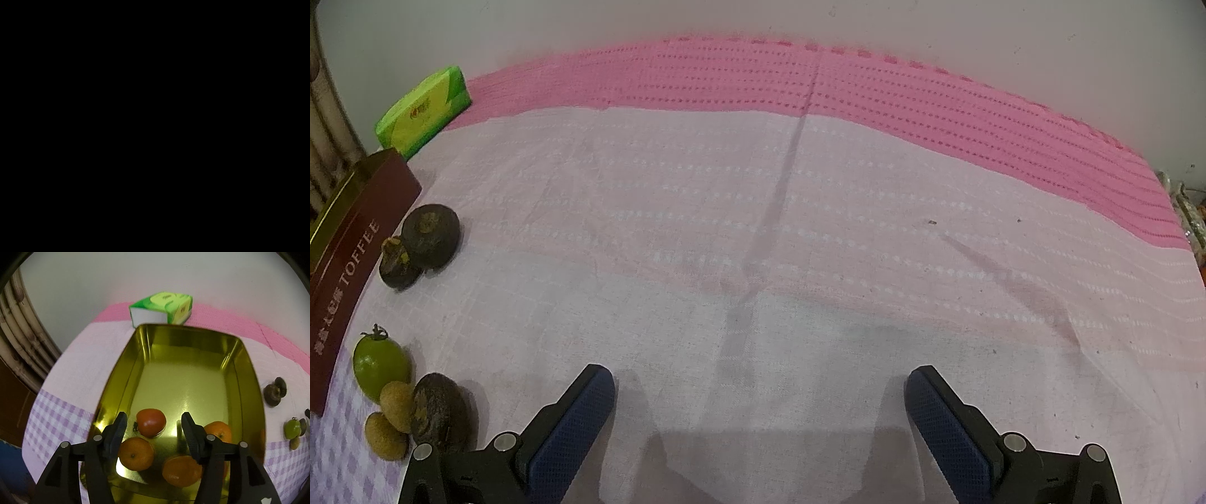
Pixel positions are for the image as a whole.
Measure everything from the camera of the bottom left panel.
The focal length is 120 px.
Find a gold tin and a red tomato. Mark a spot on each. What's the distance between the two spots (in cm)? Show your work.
Gold tin: pixel (250, 376), depth: about 12.3 cm
Red tomato: pixel (151, 422), depth: about 11.9 cm
Difference in the image plane: about 14.2 cm
Depth difference = 12.3 - 11.9 = 0.4 cm
Distance = sqrt(difference in the image plane^2 + depth difference^2) = sqrt(14.2^2 + 0.4^2) = 14.2 cm
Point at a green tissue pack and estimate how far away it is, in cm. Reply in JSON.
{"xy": [162, 308], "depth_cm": 18.3}
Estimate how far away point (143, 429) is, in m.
0.12
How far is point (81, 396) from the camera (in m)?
0.17
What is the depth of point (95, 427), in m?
0.10
